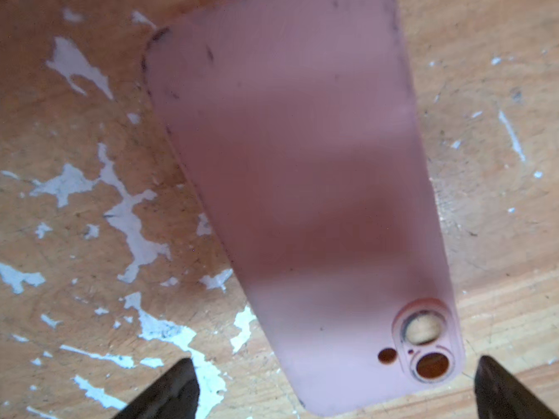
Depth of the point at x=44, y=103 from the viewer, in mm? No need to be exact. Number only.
103

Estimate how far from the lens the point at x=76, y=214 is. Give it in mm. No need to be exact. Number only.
115

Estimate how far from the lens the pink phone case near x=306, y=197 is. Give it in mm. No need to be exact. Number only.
88

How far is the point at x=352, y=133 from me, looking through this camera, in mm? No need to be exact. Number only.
80

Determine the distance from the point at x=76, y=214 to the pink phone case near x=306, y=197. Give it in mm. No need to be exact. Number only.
84

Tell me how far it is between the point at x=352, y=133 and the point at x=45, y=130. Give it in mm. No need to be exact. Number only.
98

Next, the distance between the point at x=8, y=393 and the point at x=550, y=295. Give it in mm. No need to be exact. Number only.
242

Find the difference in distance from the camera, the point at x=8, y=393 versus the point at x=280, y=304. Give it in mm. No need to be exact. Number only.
46

